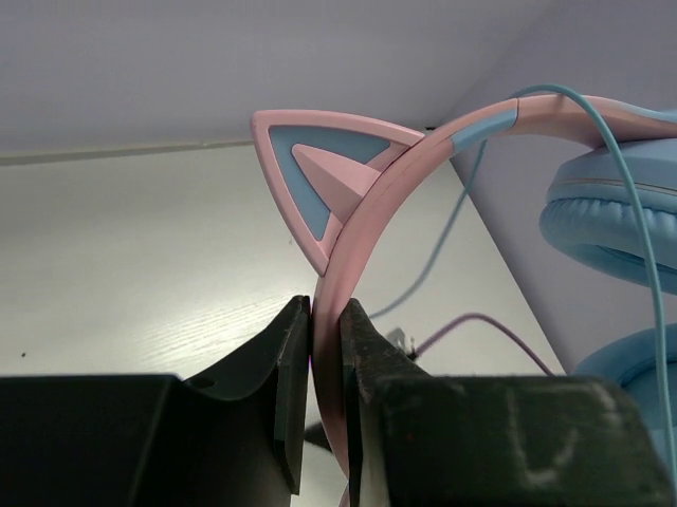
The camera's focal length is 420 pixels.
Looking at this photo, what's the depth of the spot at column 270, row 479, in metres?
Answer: Depth: 0.071 m.
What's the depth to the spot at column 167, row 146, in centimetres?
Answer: 65.1 cm or so.
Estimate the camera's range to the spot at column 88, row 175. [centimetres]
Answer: 57.6 cm, roughly.
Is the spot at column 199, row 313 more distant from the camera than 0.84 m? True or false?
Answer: False
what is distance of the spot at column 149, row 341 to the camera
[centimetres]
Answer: Looks like 52.2 cm.
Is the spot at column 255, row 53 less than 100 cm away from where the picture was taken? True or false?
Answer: True
